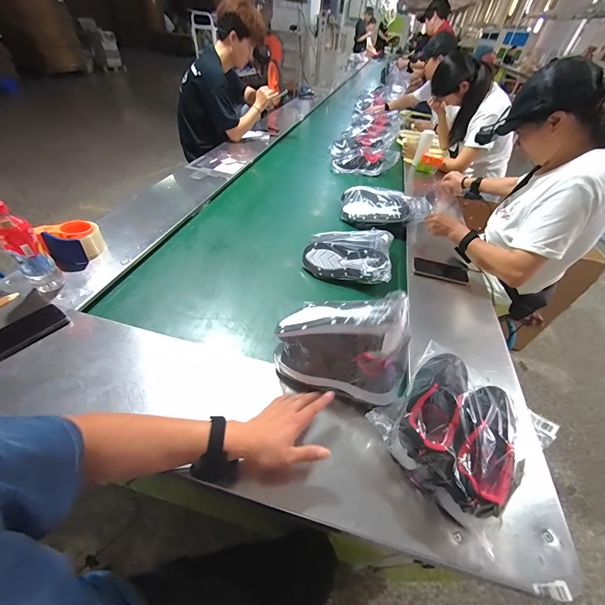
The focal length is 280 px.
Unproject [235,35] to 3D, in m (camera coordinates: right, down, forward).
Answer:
(-0.359, -1.423, 1.496)

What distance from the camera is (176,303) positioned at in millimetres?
760

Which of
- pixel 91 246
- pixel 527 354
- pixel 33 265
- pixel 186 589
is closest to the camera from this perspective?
pixel 186 589

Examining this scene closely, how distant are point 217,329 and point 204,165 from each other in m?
1.046

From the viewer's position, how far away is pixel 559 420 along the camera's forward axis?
1321 millimetres

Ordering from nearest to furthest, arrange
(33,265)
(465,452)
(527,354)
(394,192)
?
(465,452), (33,265), (394,192), (527,354)

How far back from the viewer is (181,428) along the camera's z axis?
39.3 centimetres

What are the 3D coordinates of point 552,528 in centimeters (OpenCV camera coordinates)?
(39.0, 35.3, 43.8)

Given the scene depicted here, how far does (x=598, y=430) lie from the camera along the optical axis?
1294 mm

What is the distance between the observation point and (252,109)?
166.0cm

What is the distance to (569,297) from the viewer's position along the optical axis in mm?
1324

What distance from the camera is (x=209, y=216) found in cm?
107.2

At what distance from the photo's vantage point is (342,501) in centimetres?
44.7

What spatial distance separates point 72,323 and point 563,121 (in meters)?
1.317

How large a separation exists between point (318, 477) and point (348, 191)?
103.5 centimetres

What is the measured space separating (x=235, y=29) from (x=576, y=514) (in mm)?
2665

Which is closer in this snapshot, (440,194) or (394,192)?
(394,192)

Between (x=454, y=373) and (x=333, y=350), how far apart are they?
0.793 ft

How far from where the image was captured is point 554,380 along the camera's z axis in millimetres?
1475

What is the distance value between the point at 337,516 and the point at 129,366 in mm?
483

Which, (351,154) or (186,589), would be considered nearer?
(186,589)

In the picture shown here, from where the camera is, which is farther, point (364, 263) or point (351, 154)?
point (351, 154)

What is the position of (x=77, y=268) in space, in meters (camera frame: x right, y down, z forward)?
(-0.625, -0.095, 0.780)
